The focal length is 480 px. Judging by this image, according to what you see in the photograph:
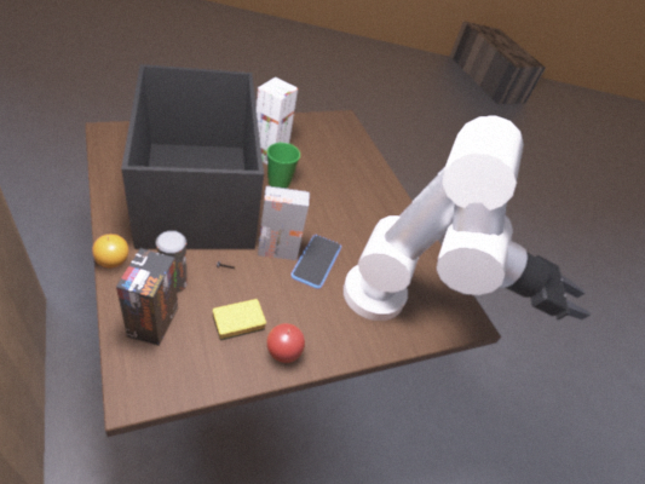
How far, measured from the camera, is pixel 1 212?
4.290ft

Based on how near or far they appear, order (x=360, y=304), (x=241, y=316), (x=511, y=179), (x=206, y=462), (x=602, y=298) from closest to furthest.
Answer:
(x=511, y=179), (x=241, y=316), (x=360, y=304), (x=206, y=462), (x=602, y=298)

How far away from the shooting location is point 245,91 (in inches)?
46.84

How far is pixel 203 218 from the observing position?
97.9 cm

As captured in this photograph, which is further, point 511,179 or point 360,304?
point 360,304

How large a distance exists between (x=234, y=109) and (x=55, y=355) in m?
1.06

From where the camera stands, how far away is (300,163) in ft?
4.32

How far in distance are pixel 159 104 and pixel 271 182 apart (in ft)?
1.10

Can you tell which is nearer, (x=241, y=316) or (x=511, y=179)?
(x=511, y=179)

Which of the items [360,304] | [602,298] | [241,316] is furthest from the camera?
[602,298]

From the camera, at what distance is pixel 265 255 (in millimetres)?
1066

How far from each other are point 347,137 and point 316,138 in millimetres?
100

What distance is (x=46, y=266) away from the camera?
1.81 metres

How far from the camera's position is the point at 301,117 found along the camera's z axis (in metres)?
1.47

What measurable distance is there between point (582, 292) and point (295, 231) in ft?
1.79

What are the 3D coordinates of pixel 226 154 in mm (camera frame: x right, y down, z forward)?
(-258, -236, 1283)

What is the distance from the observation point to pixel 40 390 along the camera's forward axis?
1.44m

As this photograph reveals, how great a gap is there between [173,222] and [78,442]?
901 millimetres

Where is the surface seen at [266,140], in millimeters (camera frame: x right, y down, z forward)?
(-145, -262, 1242)

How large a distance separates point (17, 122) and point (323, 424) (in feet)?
6.86

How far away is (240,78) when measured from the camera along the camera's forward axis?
1.16m

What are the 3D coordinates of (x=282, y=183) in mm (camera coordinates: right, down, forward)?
(-102, -148, 1207)
